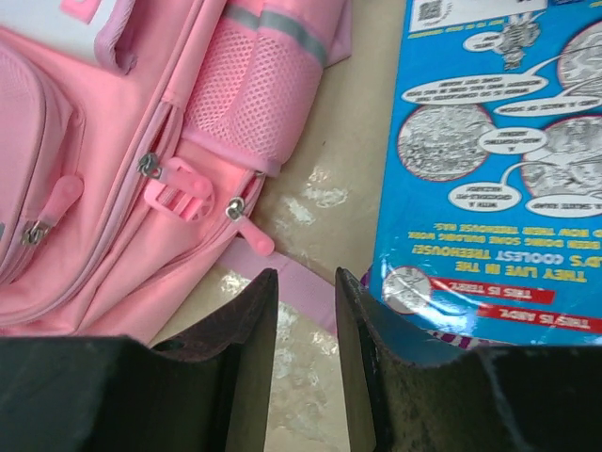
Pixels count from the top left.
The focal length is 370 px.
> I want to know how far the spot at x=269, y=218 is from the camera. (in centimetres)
From the lens, the spot at x=269, y=218 is about 26.3 centimetres away.
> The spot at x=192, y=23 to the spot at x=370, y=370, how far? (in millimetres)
Taking depth into account, the spot at x=192, y=23 and the spot at x=370, y=370 are 212 millimetres apart.
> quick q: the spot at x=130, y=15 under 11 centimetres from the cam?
No.
